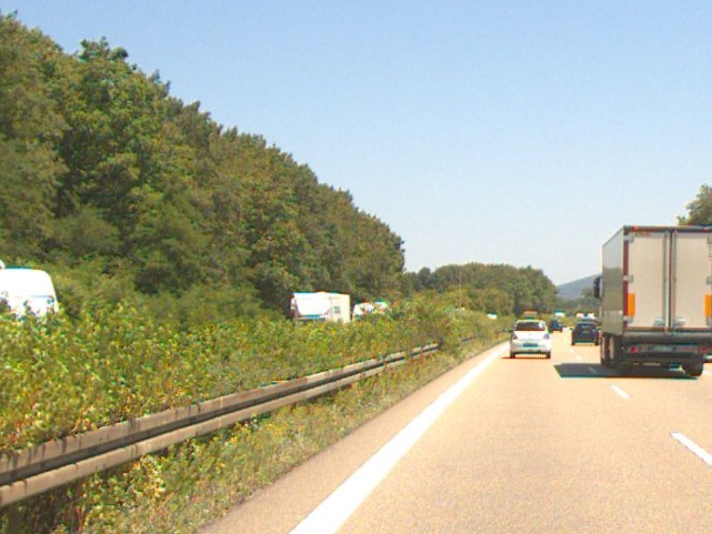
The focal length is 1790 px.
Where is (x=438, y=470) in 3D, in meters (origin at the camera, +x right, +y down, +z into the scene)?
(0.84, 1.97, 18.27)

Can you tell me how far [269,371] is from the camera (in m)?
22.2

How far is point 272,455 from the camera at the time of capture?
1837 cm

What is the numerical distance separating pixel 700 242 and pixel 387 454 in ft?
95.4

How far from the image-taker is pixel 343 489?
52.7 feet

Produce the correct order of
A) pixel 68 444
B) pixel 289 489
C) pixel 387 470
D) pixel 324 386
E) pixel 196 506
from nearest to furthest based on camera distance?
pixel 68 444 → pixel 196 506 → pixel 289 489 → pixel 387 470 → pixel 324 386

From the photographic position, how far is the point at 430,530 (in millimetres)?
12932

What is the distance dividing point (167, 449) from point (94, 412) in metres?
3.99

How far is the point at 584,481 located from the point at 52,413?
701 cm

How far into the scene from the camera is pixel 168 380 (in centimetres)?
1422

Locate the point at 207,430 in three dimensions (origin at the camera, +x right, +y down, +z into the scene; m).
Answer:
(-1.38, 1.47, 17.10)

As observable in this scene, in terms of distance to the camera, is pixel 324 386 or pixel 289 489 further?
pixel 324 386

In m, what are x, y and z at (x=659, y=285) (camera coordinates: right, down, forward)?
(8.14, 0.49, 47.66)

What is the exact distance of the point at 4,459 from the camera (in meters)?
10.4

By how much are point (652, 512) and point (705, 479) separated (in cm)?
313

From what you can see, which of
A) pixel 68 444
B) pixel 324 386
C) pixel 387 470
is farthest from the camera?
pixel 324 386

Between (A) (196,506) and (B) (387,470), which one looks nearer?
(A) (196,506)

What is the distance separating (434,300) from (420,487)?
46397 millimetres

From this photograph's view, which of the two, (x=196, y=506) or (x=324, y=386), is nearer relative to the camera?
(x=196, y=506)

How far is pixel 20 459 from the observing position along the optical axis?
1072 centimetres

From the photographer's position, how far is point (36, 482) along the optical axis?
36.5 feet

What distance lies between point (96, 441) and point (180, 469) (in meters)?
2.54

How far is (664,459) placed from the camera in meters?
19.5
